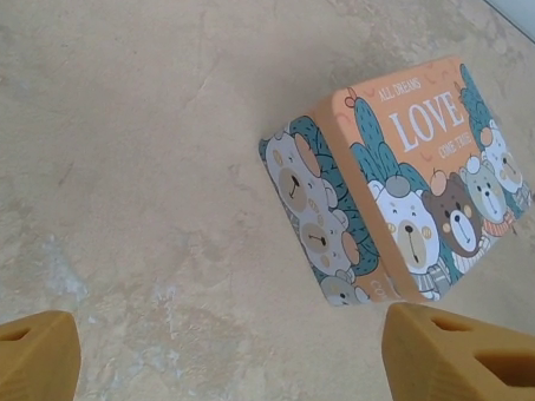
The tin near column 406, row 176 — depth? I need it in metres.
Estimated at 0.270 m.
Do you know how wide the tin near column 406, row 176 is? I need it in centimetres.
I'd say 12.8 cm.
